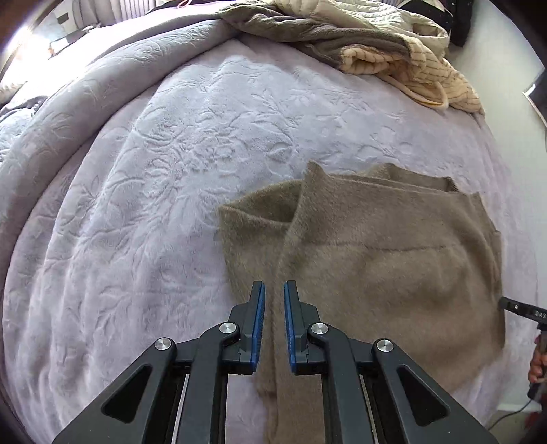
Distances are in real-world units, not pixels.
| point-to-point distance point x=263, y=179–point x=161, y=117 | 155 mm. |
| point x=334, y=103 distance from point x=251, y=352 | 299 mm. |
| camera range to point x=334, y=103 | 245 mm. |
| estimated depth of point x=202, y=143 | 195 mm. |
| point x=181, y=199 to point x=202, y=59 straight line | 292 mm. |
